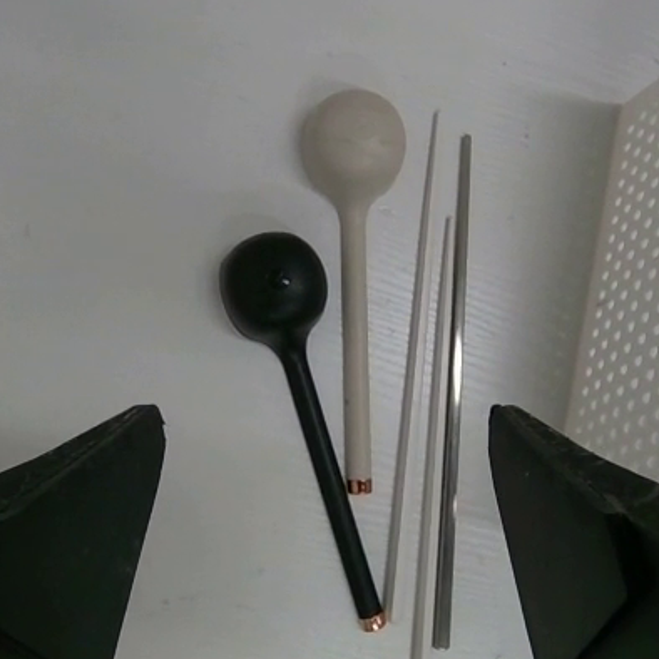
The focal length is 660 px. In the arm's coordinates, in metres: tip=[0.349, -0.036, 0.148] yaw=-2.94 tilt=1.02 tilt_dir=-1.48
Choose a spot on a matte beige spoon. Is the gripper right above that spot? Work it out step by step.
Matte beige spoon: at (353, 131)
Where the gripper would land: (275, 423)
Error right in the image: about 0.030 m
Error up in the image: about 0.122 m
Image right, in the arm's axes = (cos(yaw), sin(yaw)) = (cos(-2.94), sin(-2.94)) = (-0.980, -0.200)
Image up, in the arm's axes = (-sin(yaw), cos(yaw)) = (0.200, -0.980)
Move = error right * image right + error up * image up = 0.030 * (-0.980, -0.200) + 0.122 * (0.200, -0.980) = (-0.005, -0.126) m
New position = tip + move = (0.349, -0.036) + (-0.005, -0.126) = (0.344, -0.162) m
Distance to move = sqrt((-0.005)^2 + (-0.126)^2) = 0.126 m
Lined up (within 0.02 m)? 0.126 >= 0.02, so no
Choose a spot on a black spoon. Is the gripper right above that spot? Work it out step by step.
Black spoon: at (271, 280)
Where the gripper would land: (275, 423)
Error right in the image: about -0.003 m
Error up in the image: about 0.058 m
Image right, in the arm's axes = (cos(yaw), sin(yaw)) = (cos(-2.94), sin(-2.94)) = (-0.980, -0.200)
Image up, in the arm's axes = (-sin(yaw), cos(yaw)) = (0.200, -0.980)
Move = error right * image right + error up * image up = -0.003 * (-0.980, -0.200) + 0.058 * (0.200, -0.980) = (0.015, -0.056) m
New position = tip + move = (0.349, -0.036) + (0.015, -0.056) = (0.364, -0.092) m
Distance to move = sqrt(0.015^2 + (-0.056)^2) = 0.058 m
Lined up (within 0.02 m)? 0.058 >= 0.02, so no
